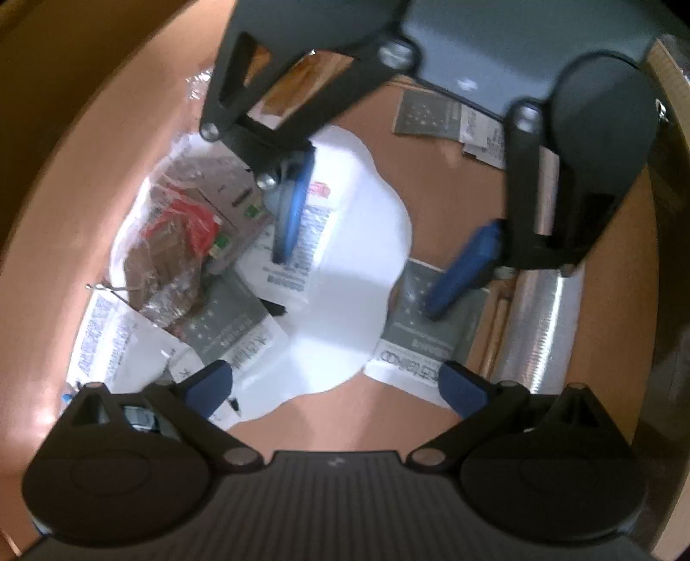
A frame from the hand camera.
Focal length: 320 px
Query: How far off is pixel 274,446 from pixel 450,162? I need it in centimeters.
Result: 20.4 centimeters
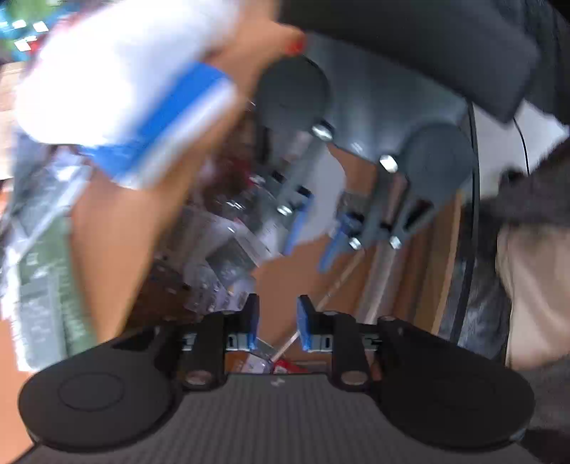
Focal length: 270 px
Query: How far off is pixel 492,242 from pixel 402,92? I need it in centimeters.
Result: 37.5 centimeters
